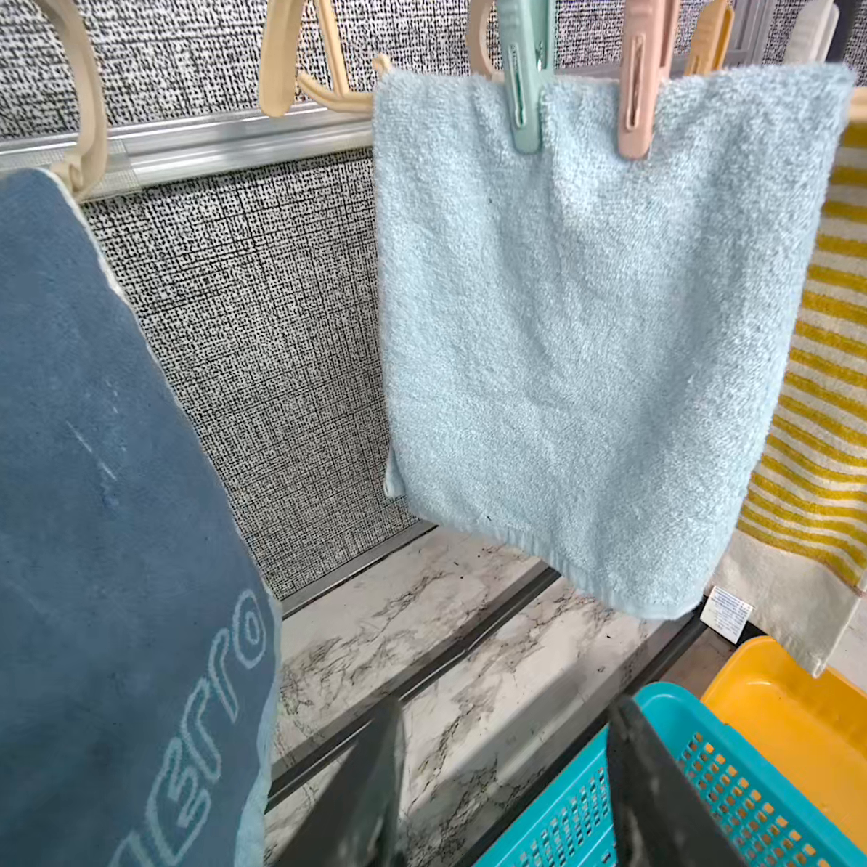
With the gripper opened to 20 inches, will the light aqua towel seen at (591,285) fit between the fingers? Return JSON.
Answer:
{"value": true}
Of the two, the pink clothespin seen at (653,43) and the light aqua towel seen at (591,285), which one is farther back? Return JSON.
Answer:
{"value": "light aqua towel"}
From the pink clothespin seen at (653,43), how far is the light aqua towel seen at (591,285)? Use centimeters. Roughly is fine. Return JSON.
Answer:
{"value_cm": 9}
